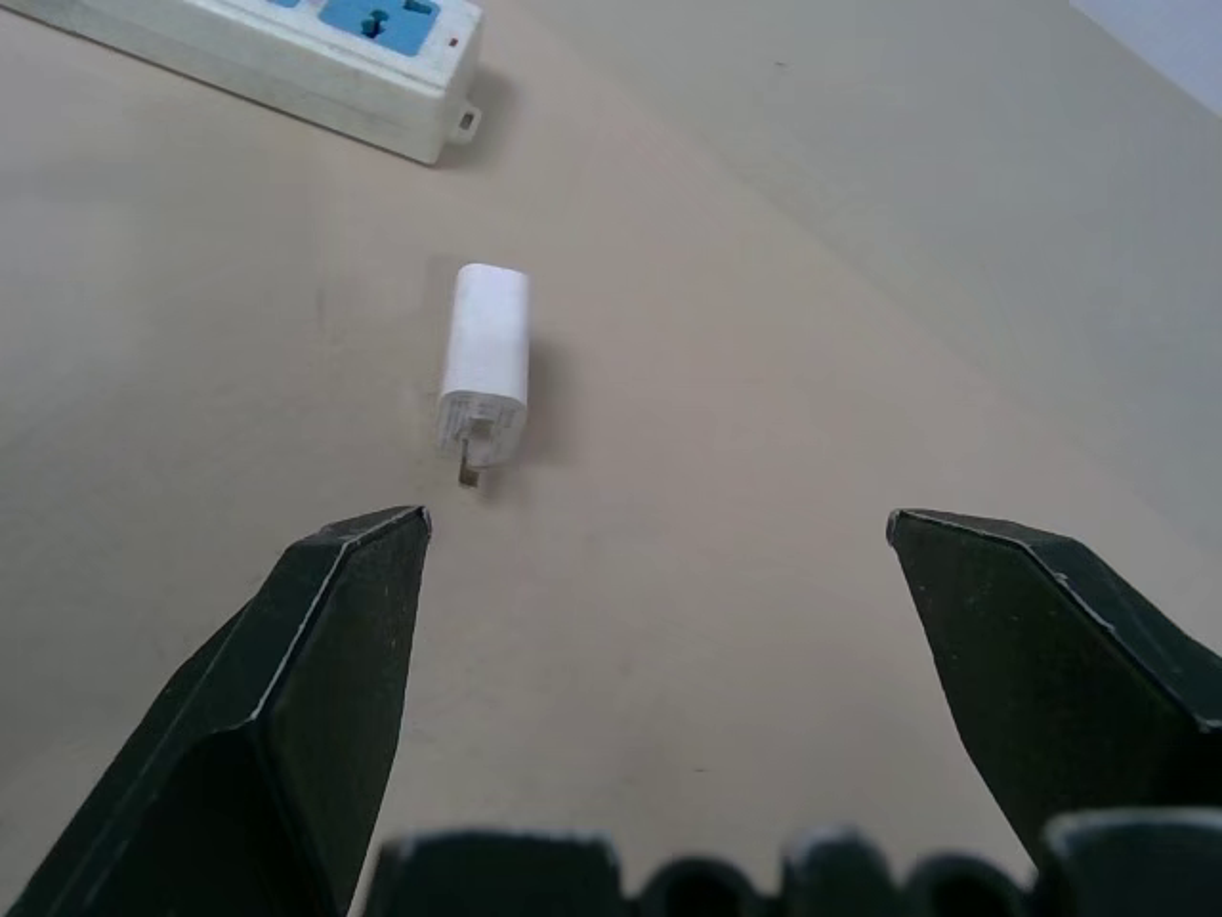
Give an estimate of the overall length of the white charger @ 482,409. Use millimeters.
68 millimeters
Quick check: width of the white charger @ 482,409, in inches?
0.9 inches
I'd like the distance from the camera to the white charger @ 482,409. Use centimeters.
21.5 centimeters
